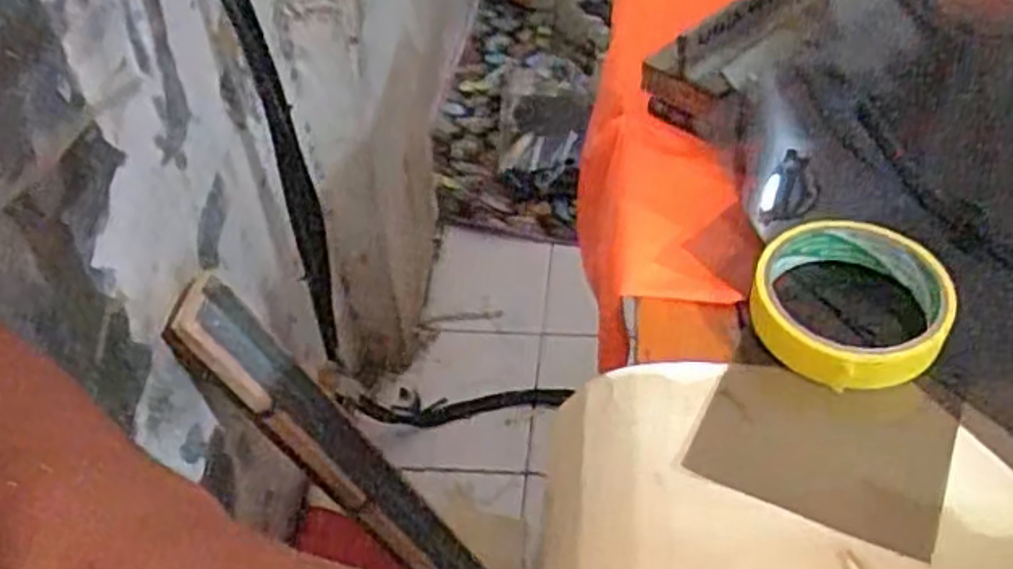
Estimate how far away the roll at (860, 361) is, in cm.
41.3
